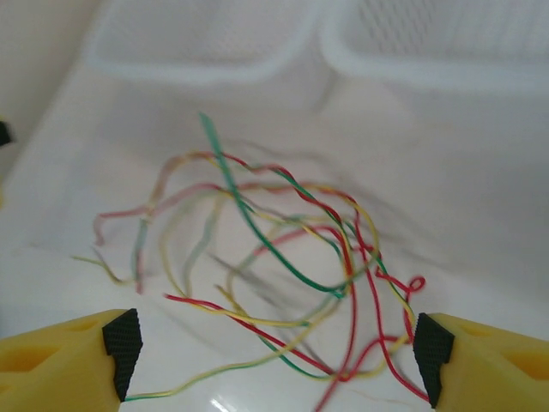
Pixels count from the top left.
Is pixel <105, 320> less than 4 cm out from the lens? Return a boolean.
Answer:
false
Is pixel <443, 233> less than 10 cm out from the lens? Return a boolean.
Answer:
false
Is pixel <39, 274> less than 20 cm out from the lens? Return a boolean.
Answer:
false
